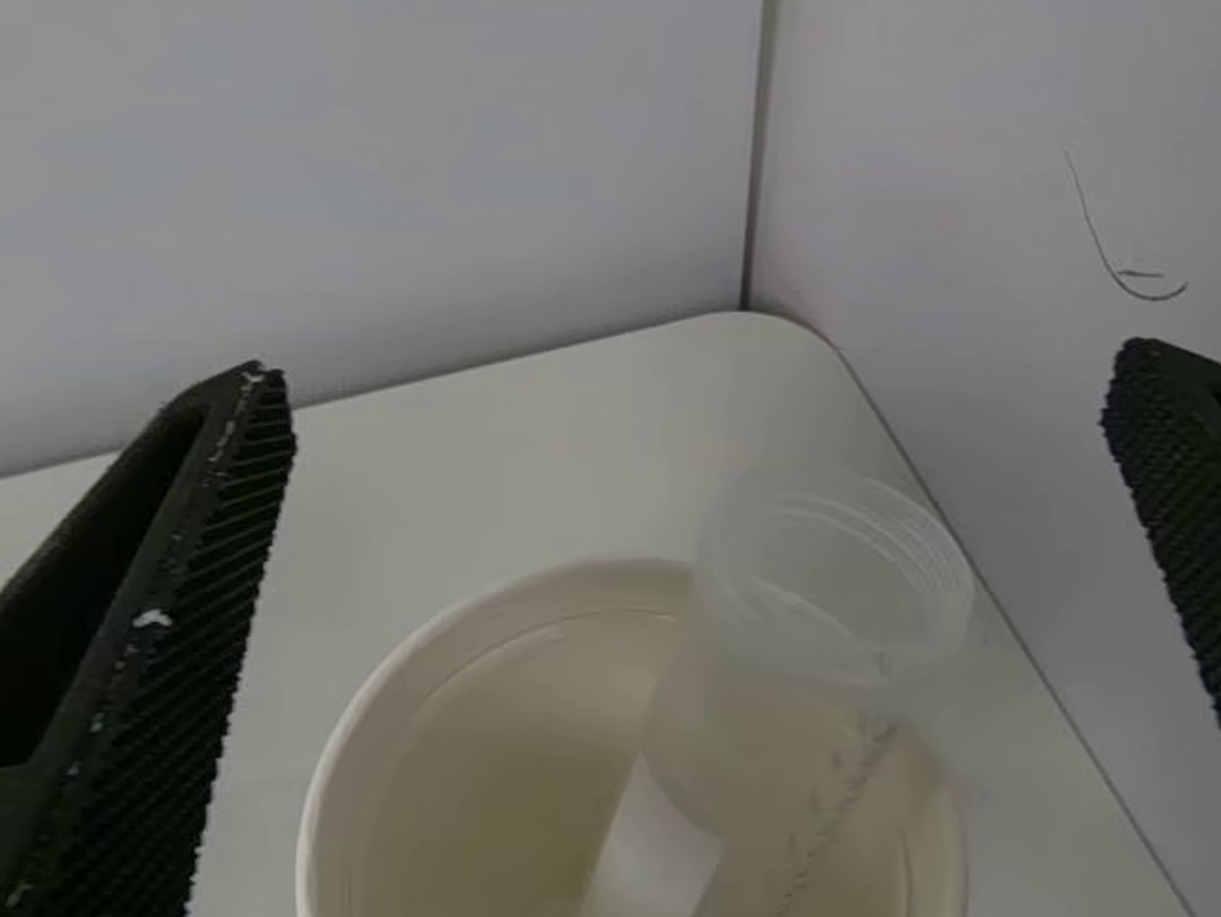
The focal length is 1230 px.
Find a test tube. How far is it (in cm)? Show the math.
Pixel: (826, 617)
Opposite edges: (649, 705), (858, 824)
Size in pixels = sqrt((858 - 649)^2 + (824 - 705)^2) = 241 px
Real size ≈ 3.0 cm
Distance = focal length * real size / size in pixels = 1230 * 3.0 / 241 = 15.3 cm
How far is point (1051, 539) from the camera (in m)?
0.240
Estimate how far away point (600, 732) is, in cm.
17.0
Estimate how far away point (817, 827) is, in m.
0.147
